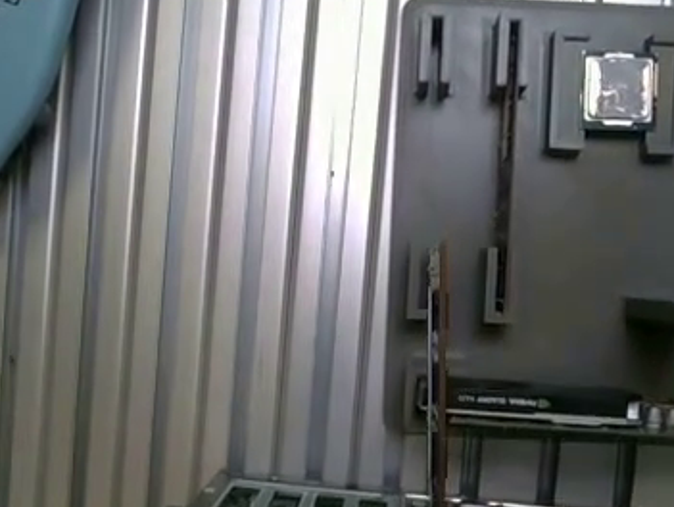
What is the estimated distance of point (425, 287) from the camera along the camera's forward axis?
0.367m

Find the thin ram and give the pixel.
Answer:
(434, 398)

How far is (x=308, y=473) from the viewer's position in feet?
1.229

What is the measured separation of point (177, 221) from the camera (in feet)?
1.261

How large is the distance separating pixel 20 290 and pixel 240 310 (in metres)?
0.111

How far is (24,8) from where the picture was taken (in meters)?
0.351

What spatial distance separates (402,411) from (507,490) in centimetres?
6.7

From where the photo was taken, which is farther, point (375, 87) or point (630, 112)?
point (375, 87)

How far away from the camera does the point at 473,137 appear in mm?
371

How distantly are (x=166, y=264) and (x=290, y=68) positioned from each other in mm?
114

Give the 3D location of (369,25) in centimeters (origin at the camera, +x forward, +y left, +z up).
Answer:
(38.1, -1.7, 11.1)

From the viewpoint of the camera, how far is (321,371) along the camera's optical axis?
0.376 m

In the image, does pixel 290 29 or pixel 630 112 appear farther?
pixel 290 29

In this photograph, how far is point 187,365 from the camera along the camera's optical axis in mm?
380

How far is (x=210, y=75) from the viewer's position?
0.384m

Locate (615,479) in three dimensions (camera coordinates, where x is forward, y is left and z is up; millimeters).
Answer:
(367, -141, -114)

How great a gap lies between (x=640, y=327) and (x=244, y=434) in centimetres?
20.3
